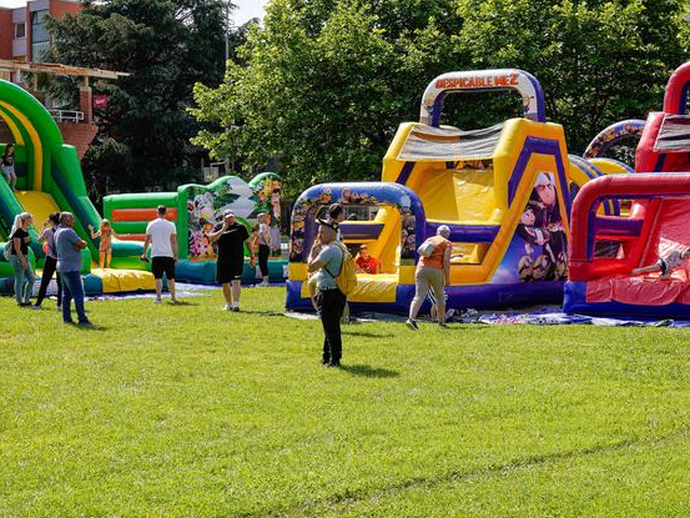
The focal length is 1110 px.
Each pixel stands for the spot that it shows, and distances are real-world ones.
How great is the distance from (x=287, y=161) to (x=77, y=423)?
75.8 feet

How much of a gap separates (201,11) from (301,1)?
17.6 metres

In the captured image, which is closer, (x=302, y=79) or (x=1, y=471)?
(x=1, y=471)

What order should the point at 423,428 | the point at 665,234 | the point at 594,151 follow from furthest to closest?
the point at 594,151 → the point at 665,234 → the point at 423,428

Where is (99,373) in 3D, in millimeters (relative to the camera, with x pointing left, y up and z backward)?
(2350, -1098, -10797)

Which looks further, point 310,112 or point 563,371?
point 310,112

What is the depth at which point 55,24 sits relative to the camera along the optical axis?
46.4 meters

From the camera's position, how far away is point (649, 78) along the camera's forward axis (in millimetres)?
27923

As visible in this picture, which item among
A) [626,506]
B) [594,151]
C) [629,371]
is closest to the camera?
[626,506]

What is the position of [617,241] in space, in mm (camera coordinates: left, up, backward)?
(-4532, 290, -18211)

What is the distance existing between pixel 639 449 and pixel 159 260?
12228 mm

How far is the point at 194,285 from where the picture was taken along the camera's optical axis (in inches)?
925

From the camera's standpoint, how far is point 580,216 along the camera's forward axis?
1615 cm

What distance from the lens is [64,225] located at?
15831 millimetres

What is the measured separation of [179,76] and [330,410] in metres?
40.5

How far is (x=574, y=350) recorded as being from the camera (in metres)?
12.3

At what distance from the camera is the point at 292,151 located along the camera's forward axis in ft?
99.7

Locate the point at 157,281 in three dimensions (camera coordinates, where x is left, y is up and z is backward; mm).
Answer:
(3144, -375, -18877)

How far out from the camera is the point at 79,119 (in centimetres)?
4477

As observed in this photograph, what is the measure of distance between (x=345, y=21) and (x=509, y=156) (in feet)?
41.4

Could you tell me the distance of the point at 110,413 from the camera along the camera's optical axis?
8843 mm

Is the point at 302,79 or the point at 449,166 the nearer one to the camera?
the point at 449,166

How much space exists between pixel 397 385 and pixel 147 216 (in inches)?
638
